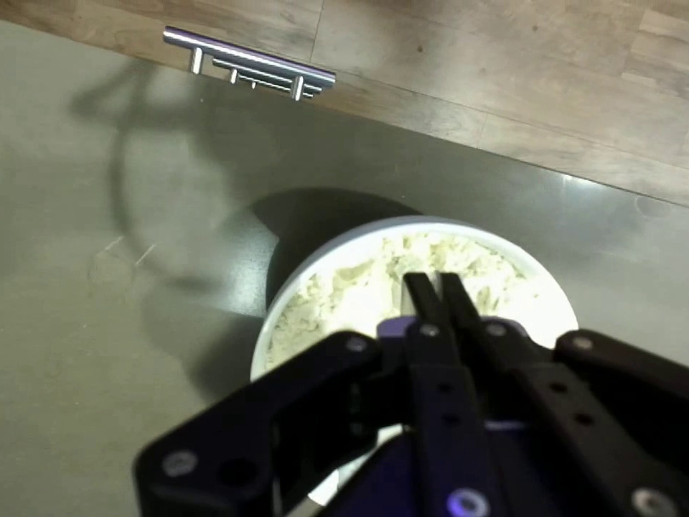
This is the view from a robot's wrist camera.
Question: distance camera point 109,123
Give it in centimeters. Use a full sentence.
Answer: In this image, the depth of point 109,123 is roughly 27.8cm.

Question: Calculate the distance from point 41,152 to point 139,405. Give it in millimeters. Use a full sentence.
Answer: From point 41,152 to point 139,405 it is 157mm.

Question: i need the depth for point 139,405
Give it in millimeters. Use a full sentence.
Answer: In this image, the depth of point 139,405 is roughly 322mm.

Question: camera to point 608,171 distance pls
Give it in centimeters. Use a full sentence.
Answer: Point 608,171 is at a depth of 129.0cm.

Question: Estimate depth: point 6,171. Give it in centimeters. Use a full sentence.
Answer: Measured from the camera, point 6,171 is 27.9cm away.

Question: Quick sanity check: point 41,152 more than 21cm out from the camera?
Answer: Yes

